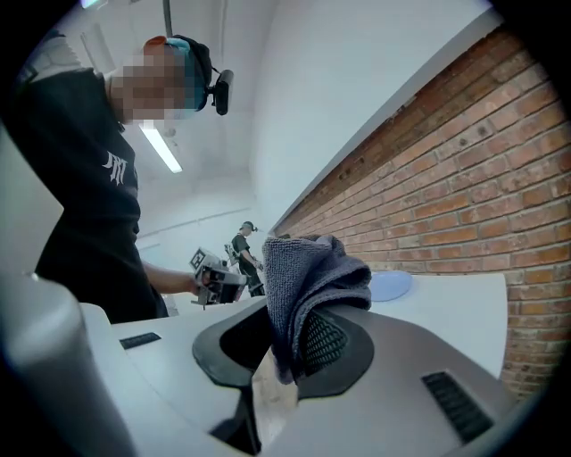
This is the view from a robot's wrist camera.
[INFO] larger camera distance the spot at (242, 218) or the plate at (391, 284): The spot at (242, 218)
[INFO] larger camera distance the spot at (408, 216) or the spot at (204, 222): The spot at (204, 222)
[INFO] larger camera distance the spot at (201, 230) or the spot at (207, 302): The spot at (201, 230)
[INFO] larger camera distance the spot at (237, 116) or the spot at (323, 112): The spot at (237, 116)
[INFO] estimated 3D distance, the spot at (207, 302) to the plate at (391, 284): 0.73 metres
